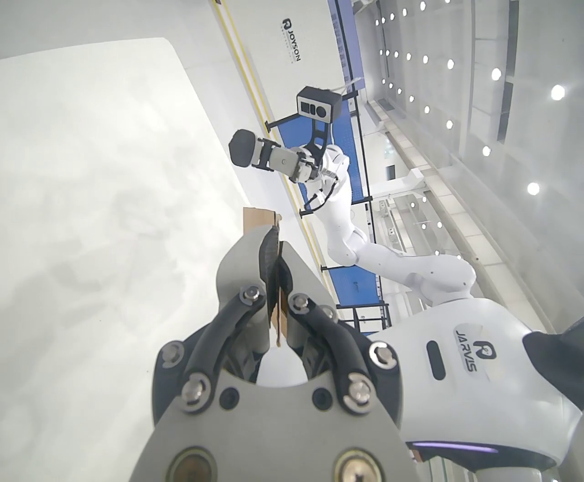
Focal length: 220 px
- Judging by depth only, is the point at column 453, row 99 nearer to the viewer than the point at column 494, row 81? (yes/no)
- no
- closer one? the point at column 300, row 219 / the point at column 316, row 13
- the point at column 316, row 13
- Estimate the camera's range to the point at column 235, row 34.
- about 2.31m
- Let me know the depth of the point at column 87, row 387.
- about 0.25m
